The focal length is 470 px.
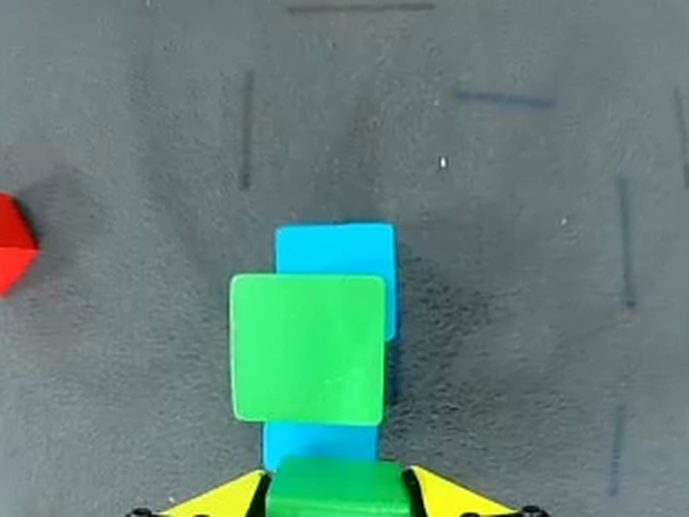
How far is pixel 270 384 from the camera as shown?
0.293 feet

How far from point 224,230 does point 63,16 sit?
0.13 metres

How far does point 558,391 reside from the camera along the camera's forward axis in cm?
14.3

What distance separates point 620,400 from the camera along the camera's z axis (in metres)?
0.14

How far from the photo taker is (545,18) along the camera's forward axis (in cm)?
15.0

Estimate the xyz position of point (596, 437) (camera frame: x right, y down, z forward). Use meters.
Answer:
(0.089, 0.062, 0.141)

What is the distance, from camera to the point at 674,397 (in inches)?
5.48

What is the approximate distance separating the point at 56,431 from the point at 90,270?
66 millimetres

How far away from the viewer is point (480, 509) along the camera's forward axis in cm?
7.9

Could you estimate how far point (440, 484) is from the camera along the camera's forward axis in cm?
9.0

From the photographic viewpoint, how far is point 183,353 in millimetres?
150

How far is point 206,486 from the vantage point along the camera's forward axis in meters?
0.15

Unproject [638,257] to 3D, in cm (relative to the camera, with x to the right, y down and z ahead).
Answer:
(10.3, -0.3, 14.3)

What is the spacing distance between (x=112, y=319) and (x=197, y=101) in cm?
8.2

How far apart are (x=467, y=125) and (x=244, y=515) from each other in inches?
5.17

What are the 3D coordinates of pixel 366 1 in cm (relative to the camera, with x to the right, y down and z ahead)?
(0.8, -9.4, 15.4)

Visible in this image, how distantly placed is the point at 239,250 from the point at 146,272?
0.114 feet

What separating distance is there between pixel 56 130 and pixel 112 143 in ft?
0.10
